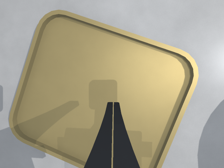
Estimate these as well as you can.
In this image, the depth of pixel x=107, y=100 is roughly 0.173 m.
The depth of the tray near x=95, y=76 is 0.174 m.
Measured from the camera, pixel x=32, y=97 is 0.185 m away.
The real-world distance between the tray near x=95, y=76 and pixel x=139, y=163 is approximately 0.119 m.
From the lens, pixel x=192, y=106 is about 0.165 m away.
The scene depth at pixel x=68, y=9 is 0.177 m.
Pixel x=141, y=33 is at a depth of 0.168 m.
